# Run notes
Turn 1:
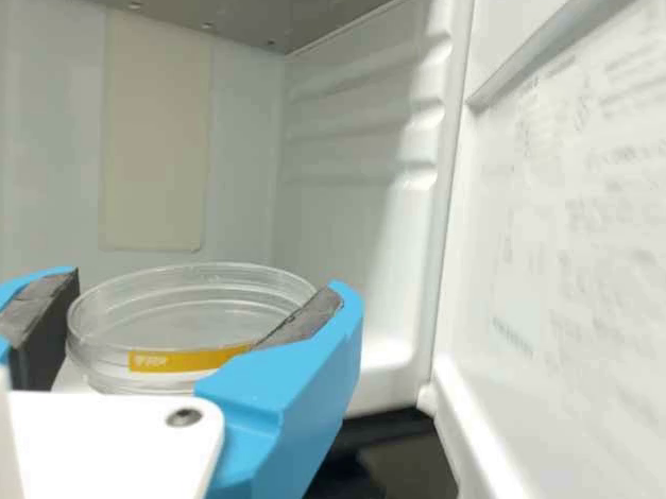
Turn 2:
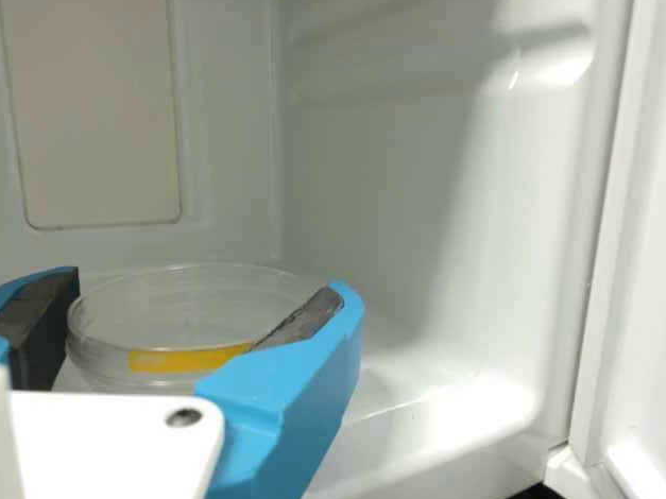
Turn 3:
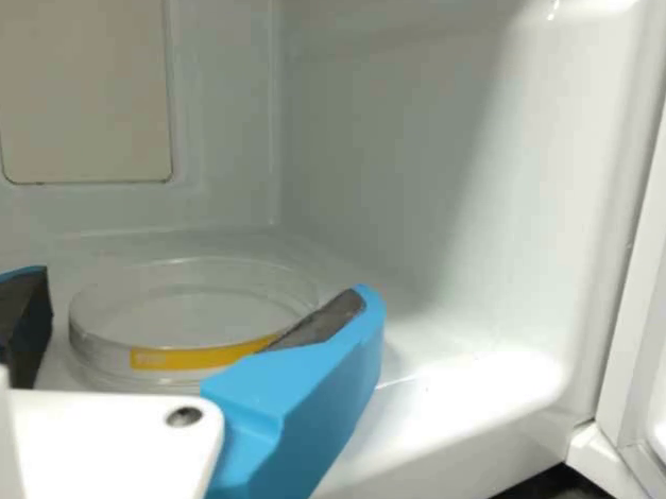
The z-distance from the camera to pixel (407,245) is 25.2 cm.
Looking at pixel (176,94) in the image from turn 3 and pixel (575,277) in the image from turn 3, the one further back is pixel (176,94) in the image from turn 3.
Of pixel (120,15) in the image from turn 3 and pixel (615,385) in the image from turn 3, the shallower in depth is pixel (615,385) in the image from turn 3.
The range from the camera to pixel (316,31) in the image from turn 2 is 32.9 cm.
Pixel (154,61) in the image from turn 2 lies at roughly 33.3 cm from the camera.
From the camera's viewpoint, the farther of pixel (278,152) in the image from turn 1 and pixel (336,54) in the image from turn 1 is pixel (278,152) in the image from turn 1.
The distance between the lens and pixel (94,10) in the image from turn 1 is 41.2 cm.
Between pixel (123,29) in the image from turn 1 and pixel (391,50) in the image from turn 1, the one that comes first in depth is pixel (391,50) in the image from turn 1.
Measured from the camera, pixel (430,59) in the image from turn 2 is 23.5 cm away.
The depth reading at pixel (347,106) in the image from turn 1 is 42.1 cm.
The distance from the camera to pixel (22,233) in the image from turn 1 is 41.1 cm.
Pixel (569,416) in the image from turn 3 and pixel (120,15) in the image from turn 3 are 32.4 cm apart.
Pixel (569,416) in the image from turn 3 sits 17.6 cm from the camera.
